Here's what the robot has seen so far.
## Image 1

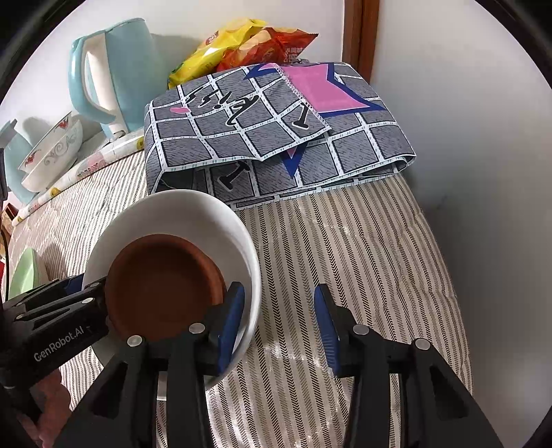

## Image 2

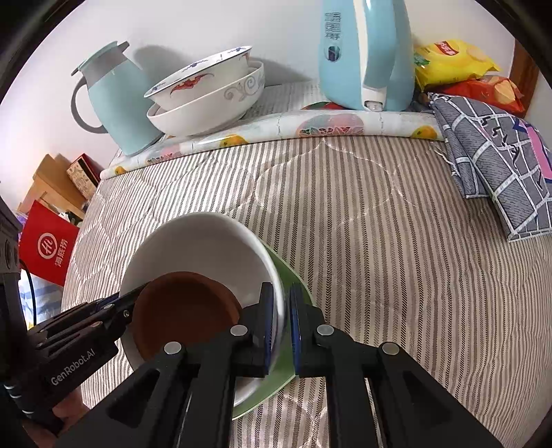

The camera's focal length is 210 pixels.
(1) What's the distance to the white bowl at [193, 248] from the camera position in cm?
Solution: 14.0 centimeters
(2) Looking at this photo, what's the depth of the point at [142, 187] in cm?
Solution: 27.7 centimeters
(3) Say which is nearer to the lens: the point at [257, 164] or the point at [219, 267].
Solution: The point at [219, 267]
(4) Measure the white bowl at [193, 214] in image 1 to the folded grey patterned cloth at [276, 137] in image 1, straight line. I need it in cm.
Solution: 10.4 centimeters
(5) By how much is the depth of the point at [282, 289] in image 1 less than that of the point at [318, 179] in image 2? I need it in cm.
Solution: 6.3 centimeters
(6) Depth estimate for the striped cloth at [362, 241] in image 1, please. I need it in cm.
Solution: 16.4 centimeters
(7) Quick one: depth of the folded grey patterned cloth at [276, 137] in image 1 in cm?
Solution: 17.6 centimeters
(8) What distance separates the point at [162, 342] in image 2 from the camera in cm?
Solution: 10.6 centimeters
